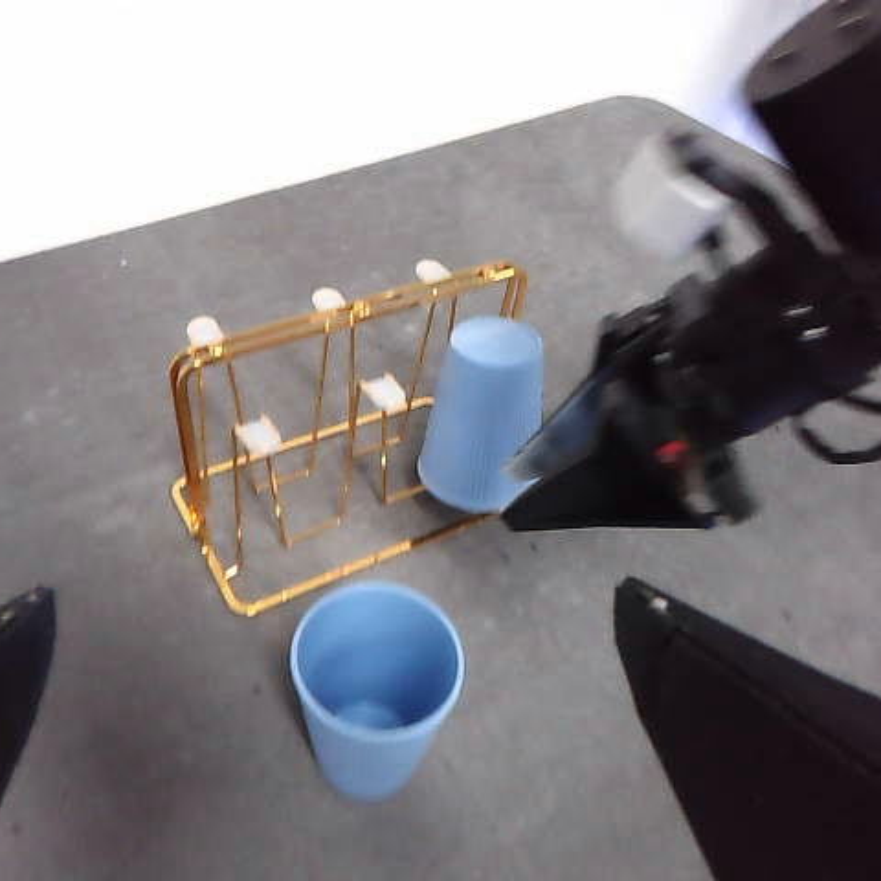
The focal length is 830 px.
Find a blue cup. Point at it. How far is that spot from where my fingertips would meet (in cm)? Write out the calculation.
Where the fingertips would meet: pixel (336, 609), depth ≈ 13.3 cm
Blue cup: pixel (379, 661), depth ≈ 46.2 cm
Ahead = object depth - fingertip depth = 46.2 - 13.3 = 32.9 cm
Right of the fingertips ≈ 2.4 cm
Down from the fingertips ≈ 9.5 cm
Total distance = √(ahead² + right² + down²) = √(32.9² + 2.4² + 9.5²) = 34.3 cm
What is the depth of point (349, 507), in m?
0.601
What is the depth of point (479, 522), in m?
0.594
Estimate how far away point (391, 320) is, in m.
0.748
